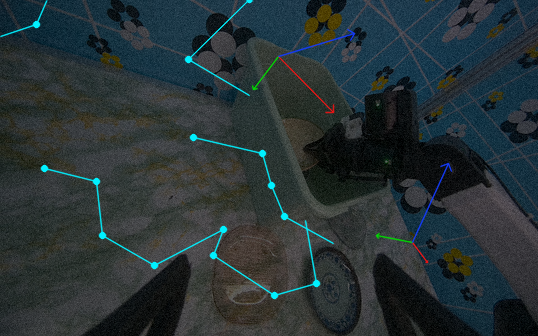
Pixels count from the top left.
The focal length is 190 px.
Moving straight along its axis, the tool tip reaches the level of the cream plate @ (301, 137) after 38.5 centimetres.
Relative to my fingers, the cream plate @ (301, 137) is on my right.
